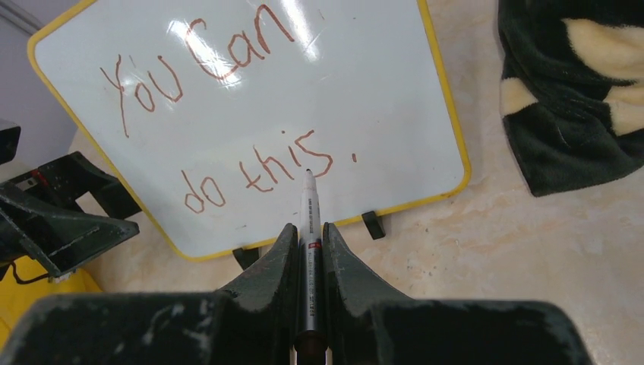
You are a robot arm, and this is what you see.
Give the 3D distance separating point (x=210, y=105) and point (x=379, y=201). (in cm) Leave out the unit.
18.2
What's the distance to point (x=66, y=101) from the camera position? (in cm) Leave out the unit.
32.4
Give me the range from the camera to point (x=286, y=84). (in cm) Leave out the unit.
27.8
need distance point (x=390, y=31) to point (x=64, y=79)
(in cm) Leave out the unit.
30.7
